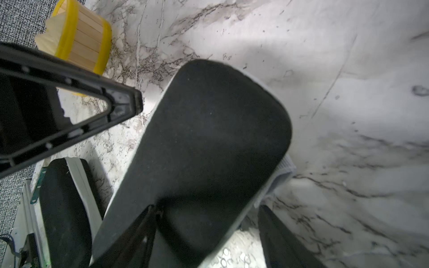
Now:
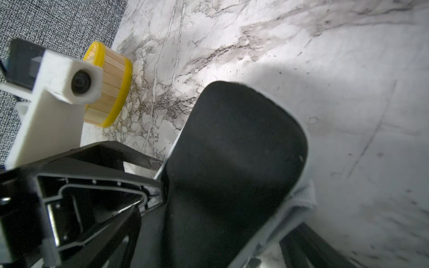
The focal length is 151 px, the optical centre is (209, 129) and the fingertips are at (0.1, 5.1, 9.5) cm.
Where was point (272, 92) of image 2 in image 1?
[255, 49]
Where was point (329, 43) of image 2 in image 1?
[308, 1]
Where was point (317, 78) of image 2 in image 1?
[295, 35]
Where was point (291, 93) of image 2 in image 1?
[272, 49]
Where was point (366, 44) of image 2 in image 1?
[338, 2]
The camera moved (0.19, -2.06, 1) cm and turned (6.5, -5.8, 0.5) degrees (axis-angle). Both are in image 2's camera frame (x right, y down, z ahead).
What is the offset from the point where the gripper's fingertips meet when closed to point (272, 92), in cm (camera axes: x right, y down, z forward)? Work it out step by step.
Same point in image 1: (255, 49)
Lens distortion: small, but non-square pixels can throw off triangulation
Depth ≈ 11.3 cm
Right of the camera ≈ 4.8 cm
Down from the camera ≈ -2.6 cm
From the fingertips = (right, down, depth) − fingertips = (4.8, -2.6, 11.3) − (0.1, 5.1, 9.5) = (4.7, -7.7, 1.8) cm
Is that point where the fingertips would close? no
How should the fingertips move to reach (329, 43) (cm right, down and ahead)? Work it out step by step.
Same point in image 1: (308, 1)
Lens distortion: small, but non-square pixels can throw off triangulation
Depth ≈ 9.7 cm
Right of the camera ≈ 7.8 cm
Down from the camera ≈ -5.2 cm
From the fingertips = (right, down, depth) − fingertips = (7.8, -5.2, 9.7) − (0.1, 5.1, 9.5) = (7.7, -10.3, 0.2) cm
Is that point where the fingertips would close? no
